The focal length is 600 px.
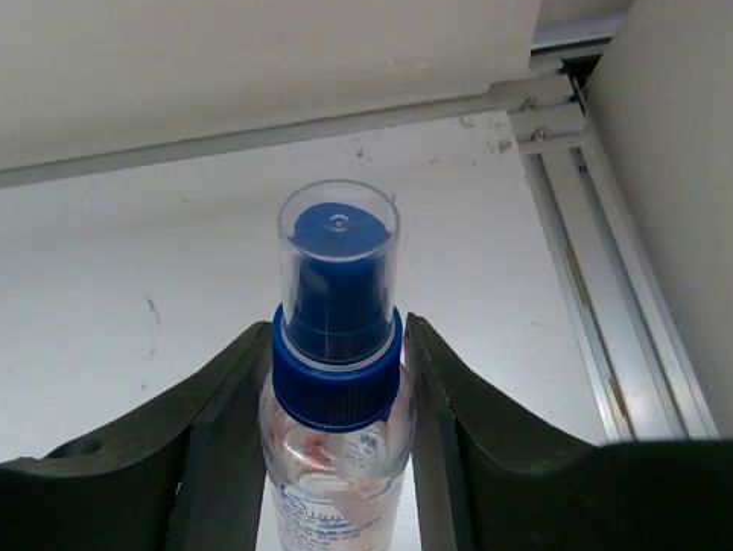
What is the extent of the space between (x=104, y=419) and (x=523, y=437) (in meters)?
0.341

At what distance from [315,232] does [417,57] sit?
35.0 cm

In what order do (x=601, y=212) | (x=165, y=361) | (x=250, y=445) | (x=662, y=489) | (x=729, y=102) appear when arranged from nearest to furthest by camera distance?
(x=662, y=489) < (x=250, y=445) < (x=729, y=102) < (x=165, y=361) < (x=601, y=212)

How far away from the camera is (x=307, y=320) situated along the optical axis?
0.367 ft

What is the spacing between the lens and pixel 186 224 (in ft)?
1.373

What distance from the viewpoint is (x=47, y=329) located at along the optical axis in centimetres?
39.1

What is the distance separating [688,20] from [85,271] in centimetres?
41.9

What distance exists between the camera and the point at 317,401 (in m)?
0.119

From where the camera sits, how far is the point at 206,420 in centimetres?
8.6

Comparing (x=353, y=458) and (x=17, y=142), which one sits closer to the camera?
(x=353, y=458)

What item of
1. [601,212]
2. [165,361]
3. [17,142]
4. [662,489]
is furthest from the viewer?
[17,142]

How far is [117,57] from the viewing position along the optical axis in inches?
15.34

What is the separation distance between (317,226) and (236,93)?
358mm

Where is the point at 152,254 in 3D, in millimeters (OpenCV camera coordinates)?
(-146, -14, 410)

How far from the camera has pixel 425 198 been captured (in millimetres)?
410

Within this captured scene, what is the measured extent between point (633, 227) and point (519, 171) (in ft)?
0.282

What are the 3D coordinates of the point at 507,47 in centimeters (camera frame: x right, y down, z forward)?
(10.1, -16.3, 42.5)

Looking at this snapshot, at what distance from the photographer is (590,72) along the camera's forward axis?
46.9 centimetres

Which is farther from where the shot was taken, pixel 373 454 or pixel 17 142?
pixel 17 142

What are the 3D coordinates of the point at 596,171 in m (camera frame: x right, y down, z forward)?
(0.165, -0.075, 0.427)

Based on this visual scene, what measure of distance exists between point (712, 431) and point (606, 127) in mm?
224

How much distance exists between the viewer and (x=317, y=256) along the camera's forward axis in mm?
102
